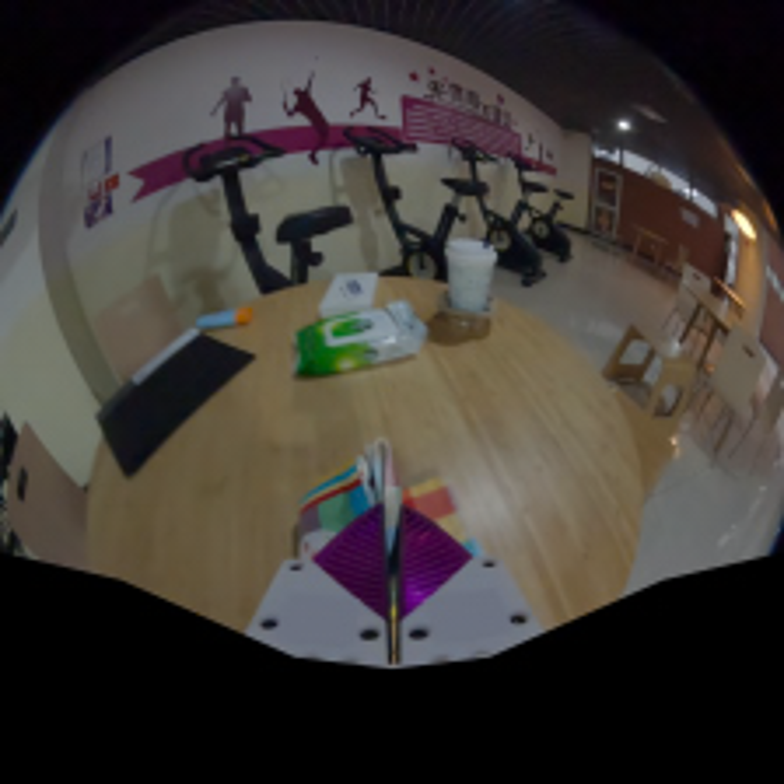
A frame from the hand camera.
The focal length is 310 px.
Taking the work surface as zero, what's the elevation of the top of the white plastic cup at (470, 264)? 147 mm
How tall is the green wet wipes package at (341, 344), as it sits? 44 mm
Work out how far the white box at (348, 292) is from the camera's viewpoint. 627 mm
